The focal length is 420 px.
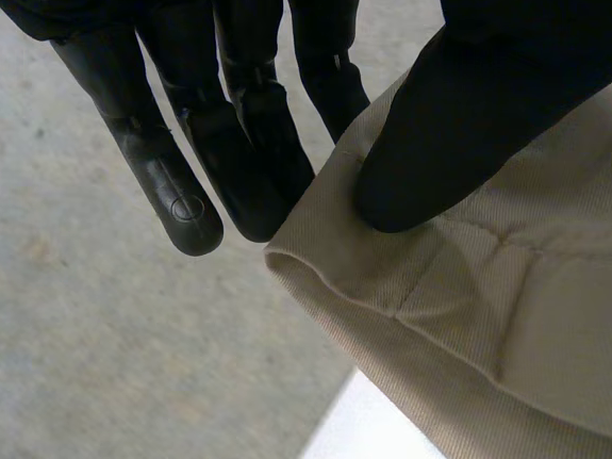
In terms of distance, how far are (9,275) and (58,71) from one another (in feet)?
0.829

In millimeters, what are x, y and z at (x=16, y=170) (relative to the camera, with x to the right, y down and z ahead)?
(-346, -70, 496)

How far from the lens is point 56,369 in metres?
0.487

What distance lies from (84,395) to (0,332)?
0.121 meters

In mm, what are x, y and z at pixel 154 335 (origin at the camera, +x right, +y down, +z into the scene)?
(-185, 130, 506)

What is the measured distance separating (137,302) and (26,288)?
0.129 metres

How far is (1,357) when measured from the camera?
478mm

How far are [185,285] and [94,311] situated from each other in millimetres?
111

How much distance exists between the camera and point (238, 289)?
52.6 cm

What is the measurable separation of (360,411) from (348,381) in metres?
0.083

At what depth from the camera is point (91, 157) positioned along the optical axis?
511 millimetres

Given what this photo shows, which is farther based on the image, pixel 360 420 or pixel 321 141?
pixel 321 141

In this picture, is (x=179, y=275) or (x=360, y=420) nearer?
(x=360, y=420)

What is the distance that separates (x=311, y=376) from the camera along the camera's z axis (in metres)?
0.532

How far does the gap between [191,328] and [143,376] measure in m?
0.080

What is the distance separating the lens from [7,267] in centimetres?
48.7

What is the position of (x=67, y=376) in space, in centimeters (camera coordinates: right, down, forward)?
(-28.3, 17.5, 48.7)

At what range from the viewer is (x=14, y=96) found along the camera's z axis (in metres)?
0.503

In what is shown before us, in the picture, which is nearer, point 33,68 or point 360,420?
point 360,420

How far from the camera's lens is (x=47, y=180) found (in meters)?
0.501

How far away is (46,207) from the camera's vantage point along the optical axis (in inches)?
19.62
